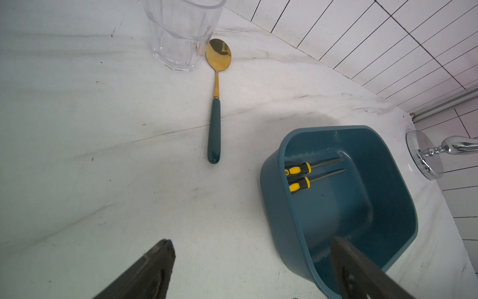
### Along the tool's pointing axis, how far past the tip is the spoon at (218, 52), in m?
I'd say 0.215 metres.

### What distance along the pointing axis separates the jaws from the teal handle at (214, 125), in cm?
Still 13.9 centimetres.

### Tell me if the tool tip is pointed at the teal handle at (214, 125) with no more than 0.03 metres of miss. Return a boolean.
false

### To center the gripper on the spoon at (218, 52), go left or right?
Left, no doubt.

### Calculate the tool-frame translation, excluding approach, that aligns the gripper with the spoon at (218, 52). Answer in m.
Shift 0.042 metres to the left and 0.097 metres up.

